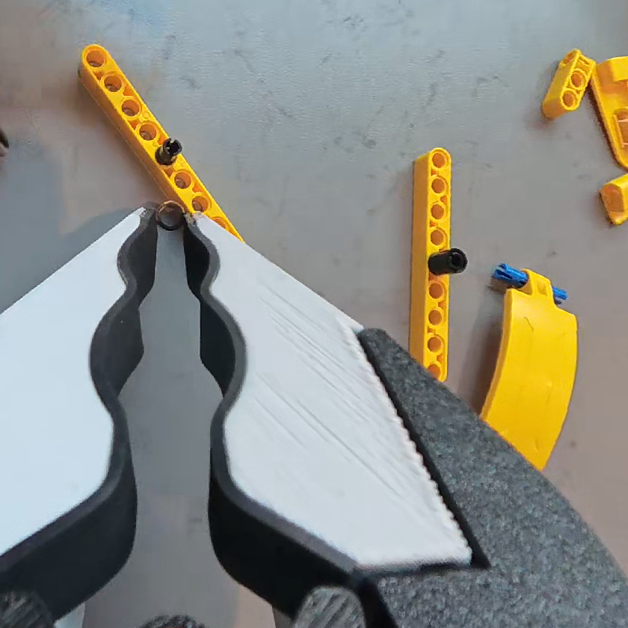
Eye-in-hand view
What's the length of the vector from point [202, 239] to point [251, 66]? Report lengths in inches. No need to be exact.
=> About 3 in apart.
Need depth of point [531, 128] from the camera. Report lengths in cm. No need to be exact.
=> 22 cm, roughly.
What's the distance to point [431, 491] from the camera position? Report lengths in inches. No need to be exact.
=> Depth: 3 in.
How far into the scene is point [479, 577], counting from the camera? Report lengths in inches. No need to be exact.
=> Its depth is about 3 in.
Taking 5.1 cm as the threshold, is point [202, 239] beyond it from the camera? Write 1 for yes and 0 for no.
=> 1
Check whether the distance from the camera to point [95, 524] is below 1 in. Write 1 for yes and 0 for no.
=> 0
